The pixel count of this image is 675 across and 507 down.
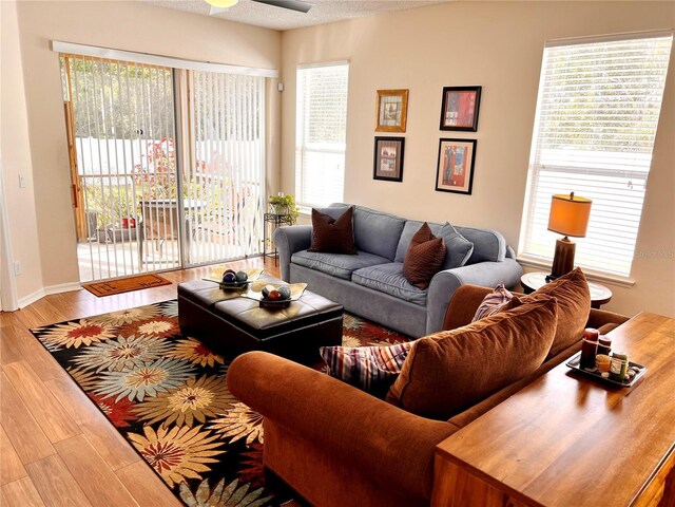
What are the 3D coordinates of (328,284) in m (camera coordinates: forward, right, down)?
(4.43, -0.08, 0.28)

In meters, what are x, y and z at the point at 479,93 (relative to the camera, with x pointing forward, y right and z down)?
(4.11, 1.20, -1.35)

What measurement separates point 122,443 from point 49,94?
3294 millimetres

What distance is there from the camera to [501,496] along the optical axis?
1190 mm

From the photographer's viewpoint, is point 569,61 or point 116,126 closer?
point 569,61

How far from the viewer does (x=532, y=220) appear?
395 centimetres

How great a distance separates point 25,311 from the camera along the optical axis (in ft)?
13.6

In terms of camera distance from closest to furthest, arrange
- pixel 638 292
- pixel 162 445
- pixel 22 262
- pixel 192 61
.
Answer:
pixel 162 445
pixel 638 292
pixel 22 262
pixel 192 61

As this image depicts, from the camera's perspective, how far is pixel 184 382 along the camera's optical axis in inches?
122

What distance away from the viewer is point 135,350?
11.5ft

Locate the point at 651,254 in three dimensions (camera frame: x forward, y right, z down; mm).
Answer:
(3332, 2149, 4)

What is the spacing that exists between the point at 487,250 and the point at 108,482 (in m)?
2.98

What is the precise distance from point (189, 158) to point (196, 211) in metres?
0.60

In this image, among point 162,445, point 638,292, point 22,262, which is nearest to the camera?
point 162,445

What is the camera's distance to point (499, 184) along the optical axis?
4.07 meters

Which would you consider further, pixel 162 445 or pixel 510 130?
pixel 510 130

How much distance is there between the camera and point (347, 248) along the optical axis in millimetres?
4688

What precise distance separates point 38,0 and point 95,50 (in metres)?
0.54

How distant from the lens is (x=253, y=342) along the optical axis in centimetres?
296

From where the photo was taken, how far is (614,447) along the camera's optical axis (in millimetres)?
1348

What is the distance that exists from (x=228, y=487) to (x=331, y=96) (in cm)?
432

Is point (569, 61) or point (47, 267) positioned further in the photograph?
point (47, 267)

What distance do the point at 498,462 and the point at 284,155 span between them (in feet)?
17.6
